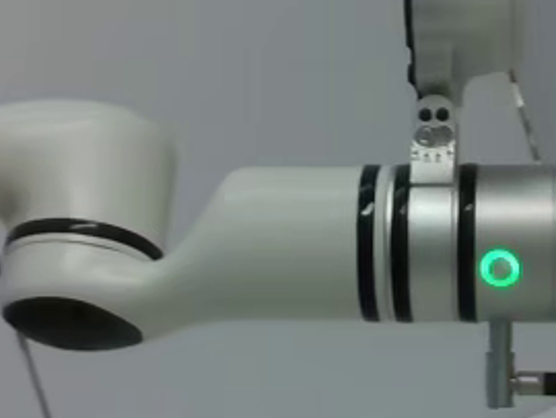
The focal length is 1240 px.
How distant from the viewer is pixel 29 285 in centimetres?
43.6

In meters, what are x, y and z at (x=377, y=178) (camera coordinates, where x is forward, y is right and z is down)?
(0.415, 0.033, -0.010)

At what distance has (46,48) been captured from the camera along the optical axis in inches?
33.05

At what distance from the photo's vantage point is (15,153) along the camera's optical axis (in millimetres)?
457

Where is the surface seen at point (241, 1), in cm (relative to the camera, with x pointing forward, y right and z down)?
(88.1, -2.5, -14.6)

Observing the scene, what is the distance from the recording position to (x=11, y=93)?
0.831 meters

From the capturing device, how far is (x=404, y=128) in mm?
909

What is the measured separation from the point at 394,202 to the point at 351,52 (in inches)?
20.00

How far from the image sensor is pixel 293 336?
34.26 inches

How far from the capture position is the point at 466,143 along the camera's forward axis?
3.023 ft

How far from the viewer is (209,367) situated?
2.793ft

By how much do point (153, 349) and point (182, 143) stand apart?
0.141 m

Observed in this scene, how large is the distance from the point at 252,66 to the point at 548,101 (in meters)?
0.218

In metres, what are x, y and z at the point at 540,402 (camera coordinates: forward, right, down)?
(0.919, 0.196, 0.145)

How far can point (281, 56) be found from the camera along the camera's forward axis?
88.6 centimetres
